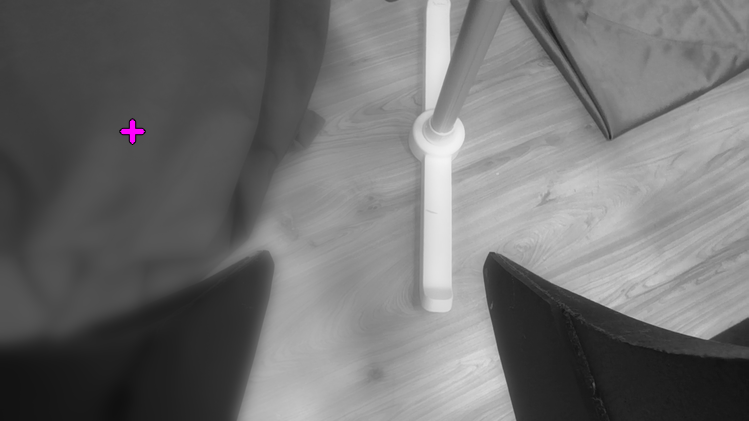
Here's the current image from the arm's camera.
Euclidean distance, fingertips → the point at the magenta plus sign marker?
247 mm
